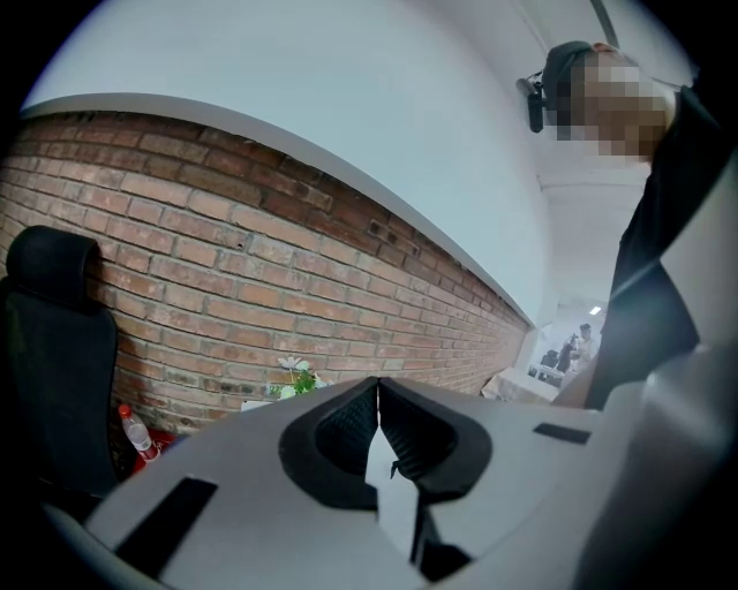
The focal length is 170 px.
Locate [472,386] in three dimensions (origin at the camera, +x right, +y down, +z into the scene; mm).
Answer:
(909, 825, 1321)

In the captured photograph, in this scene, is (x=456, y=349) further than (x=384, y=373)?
Yes

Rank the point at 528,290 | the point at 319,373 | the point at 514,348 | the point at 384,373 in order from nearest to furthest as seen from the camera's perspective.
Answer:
the point at 319,373 < the point at 384,373 < the point at 528,290 < the point at 514,348

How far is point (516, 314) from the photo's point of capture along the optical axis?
1618 millimetres

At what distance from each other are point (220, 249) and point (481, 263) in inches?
36.16

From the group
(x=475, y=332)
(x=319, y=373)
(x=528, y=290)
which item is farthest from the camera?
(x=528, y=290)

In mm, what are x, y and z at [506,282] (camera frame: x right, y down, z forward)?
(835, -72, 906)

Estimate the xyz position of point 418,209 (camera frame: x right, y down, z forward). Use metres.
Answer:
(0.132, -0.237, 0.445)

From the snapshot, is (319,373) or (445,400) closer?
(445,400)

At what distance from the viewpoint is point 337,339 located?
1.824 feet

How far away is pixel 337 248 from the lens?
0.499 m

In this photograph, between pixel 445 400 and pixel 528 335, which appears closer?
pixel 445 400

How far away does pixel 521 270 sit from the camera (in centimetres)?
105.9

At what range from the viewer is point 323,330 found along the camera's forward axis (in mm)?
524

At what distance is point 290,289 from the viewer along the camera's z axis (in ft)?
1.486

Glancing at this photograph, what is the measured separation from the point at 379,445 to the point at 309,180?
0.808m

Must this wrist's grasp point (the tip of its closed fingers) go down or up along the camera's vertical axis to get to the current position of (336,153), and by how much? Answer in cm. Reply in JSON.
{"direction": "up", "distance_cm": 35.3}

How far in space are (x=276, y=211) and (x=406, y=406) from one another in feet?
1.617

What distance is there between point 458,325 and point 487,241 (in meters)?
0.490

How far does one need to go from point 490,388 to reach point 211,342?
2149 millimetres

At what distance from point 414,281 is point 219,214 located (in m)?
0.669

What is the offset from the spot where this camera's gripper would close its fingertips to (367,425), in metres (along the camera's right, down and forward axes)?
(-0.010, 0.026, -0.020)

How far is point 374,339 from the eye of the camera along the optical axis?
634 millimetres

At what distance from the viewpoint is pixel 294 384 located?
16.86 inches

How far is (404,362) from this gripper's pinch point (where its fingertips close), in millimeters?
702

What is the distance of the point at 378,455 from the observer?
0.396 meters

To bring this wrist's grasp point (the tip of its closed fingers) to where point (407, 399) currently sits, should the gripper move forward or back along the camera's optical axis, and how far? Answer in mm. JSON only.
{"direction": "back", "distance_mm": 30}
